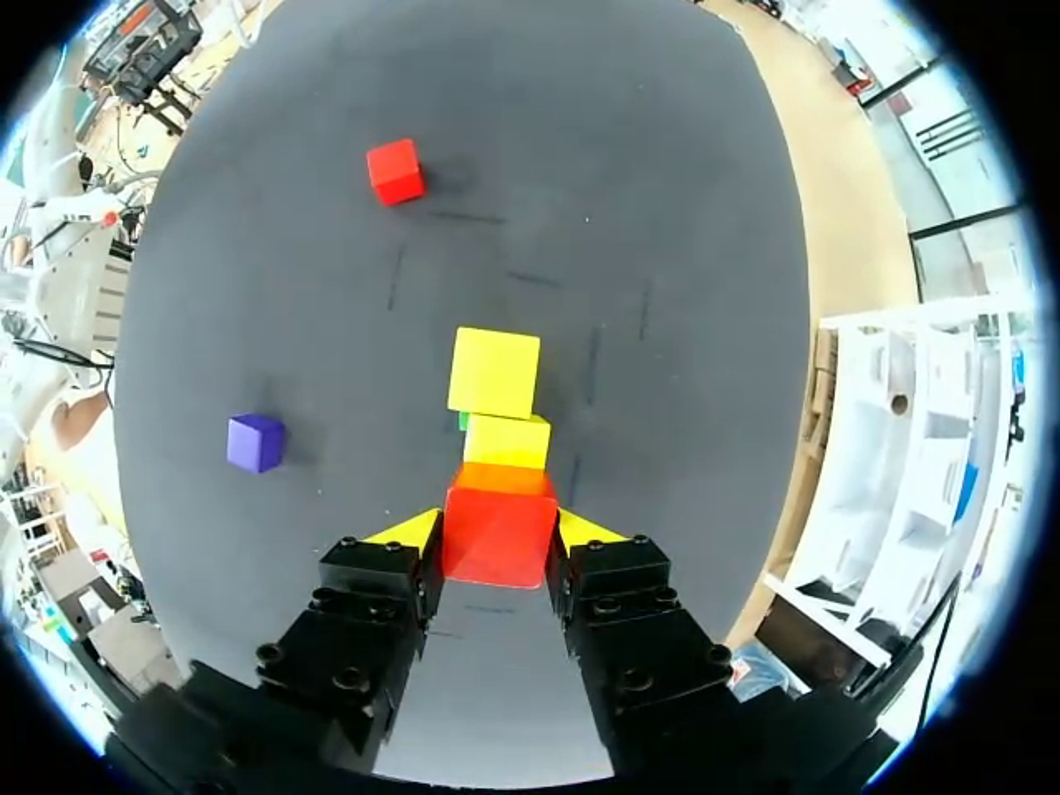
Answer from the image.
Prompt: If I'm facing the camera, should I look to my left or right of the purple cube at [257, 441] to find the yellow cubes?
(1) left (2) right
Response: 1

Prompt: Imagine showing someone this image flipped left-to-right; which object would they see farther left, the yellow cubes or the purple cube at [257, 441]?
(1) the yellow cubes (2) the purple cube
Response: 1

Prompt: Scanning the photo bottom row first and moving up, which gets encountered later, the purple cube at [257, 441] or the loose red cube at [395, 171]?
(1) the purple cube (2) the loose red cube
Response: 2

